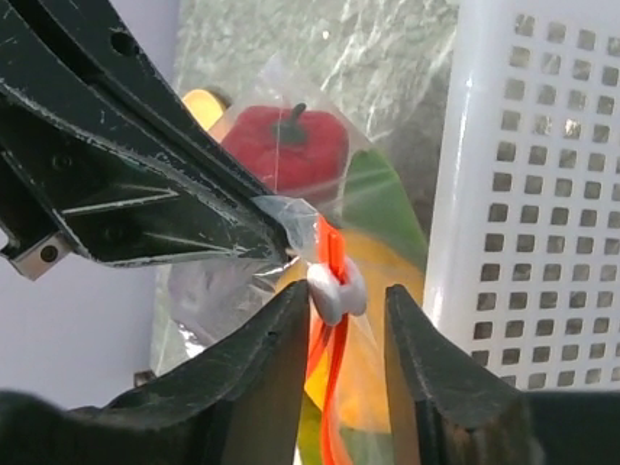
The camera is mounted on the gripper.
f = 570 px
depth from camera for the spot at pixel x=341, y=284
6 inches or so.
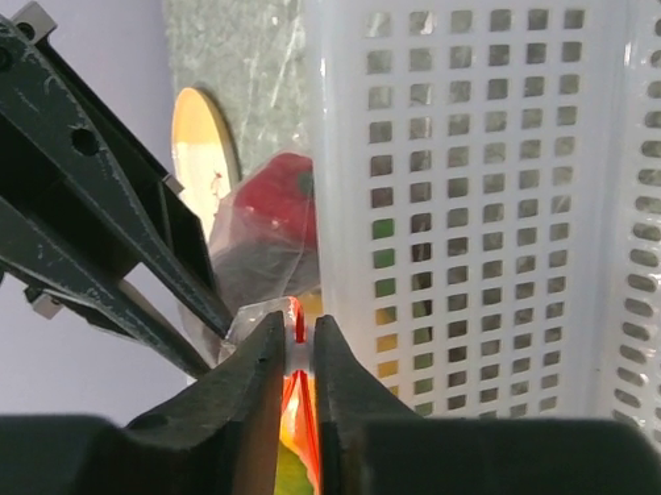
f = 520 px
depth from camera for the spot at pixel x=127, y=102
27 inches or so.
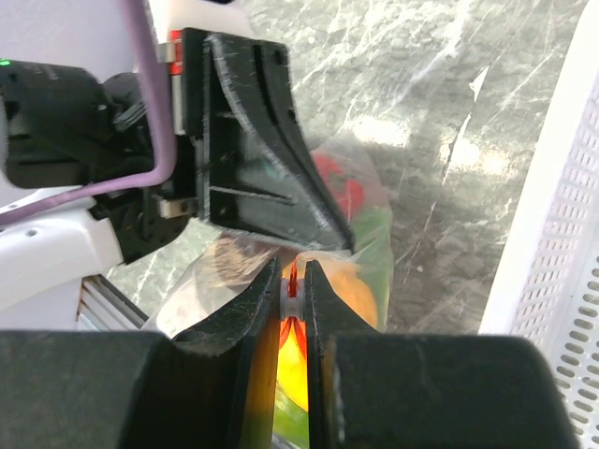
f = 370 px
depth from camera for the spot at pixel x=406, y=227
13 inches or so.
